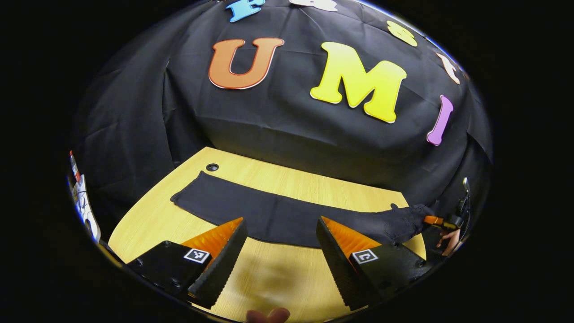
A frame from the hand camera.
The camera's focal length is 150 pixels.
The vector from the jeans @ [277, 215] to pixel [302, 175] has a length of 28.4 cm.
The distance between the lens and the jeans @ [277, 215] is 40.3 cm.
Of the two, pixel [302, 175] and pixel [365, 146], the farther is pixel [302, 175].
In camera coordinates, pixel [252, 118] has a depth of 54.2 cm.
